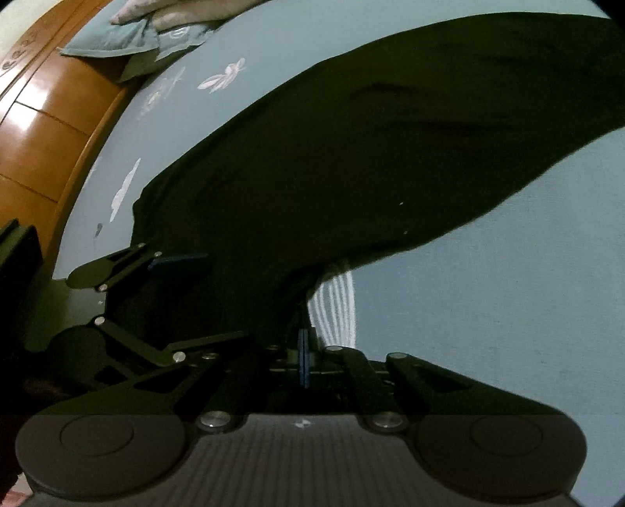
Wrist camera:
The spot at pixel [464, 135] is it farther from camera than the spot at pixel [372, 53]? Yes or no?
=> no
Can you estimate how far the spot at pixel [268, 482] is from the spot at pixel [372, 53]? Give it in mm.
=> approximately 306mm
The spot at pixel [466, 328] is how far from the camera? Give it in mm.
=> approximately 129mm
